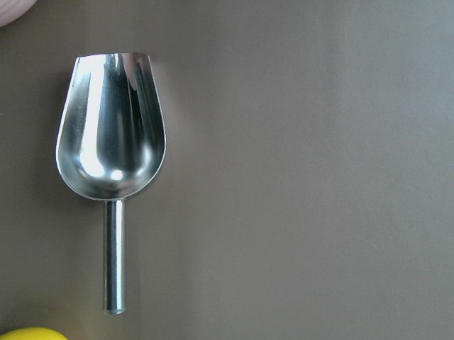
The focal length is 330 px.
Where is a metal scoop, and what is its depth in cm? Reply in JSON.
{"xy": [111, 150], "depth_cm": 31.0}
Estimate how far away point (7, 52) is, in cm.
33.0
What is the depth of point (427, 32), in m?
0.322
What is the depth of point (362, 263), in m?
0.325
